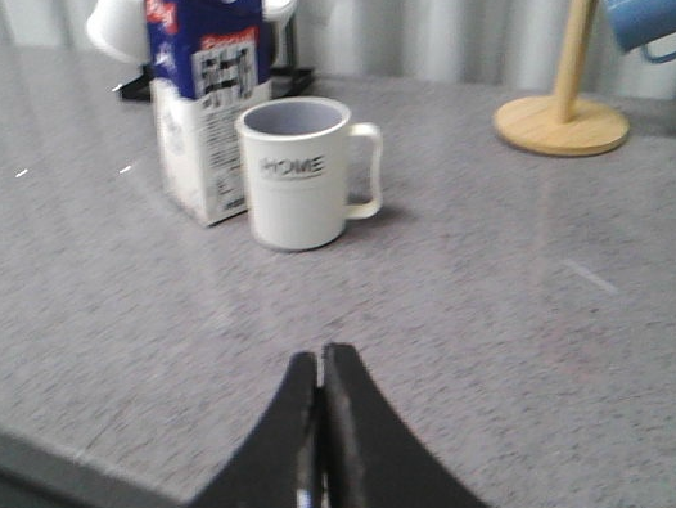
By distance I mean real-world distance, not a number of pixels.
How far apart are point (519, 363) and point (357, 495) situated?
31.0cm

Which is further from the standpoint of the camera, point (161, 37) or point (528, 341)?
point (161, 37)

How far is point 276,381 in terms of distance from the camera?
362 mm

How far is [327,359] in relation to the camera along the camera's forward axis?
0.370ft

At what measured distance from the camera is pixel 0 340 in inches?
16.20

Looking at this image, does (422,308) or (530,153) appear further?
(530,153)

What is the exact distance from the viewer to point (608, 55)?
69.7 centimetres

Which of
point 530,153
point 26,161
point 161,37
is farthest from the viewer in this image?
point 26,161

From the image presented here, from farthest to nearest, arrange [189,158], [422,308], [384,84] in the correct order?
[384,84] → [189,158] → [422,308]

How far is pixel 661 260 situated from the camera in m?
0.435

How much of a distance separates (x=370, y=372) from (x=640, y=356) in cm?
15.1

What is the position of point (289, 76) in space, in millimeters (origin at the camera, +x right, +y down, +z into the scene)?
(-62, -228, 800)

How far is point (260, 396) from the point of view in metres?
0.353

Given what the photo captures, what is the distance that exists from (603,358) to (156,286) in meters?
0.295

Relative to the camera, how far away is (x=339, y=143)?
1.421 ft

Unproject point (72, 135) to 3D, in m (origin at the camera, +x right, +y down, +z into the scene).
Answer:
(-0.308, -0.137, 0.723)

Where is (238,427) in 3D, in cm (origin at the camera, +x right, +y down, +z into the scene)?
(-5.2, 9.1, 33.5)

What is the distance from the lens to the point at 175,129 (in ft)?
1.603

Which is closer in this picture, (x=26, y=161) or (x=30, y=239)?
(x=30, y=239)

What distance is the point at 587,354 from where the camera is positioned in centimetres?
36.6

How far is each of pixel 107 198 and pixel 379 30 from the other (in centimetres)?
40.5

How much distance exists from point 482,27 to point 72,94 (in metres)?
0.553

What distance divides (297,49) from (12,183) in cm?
39.3
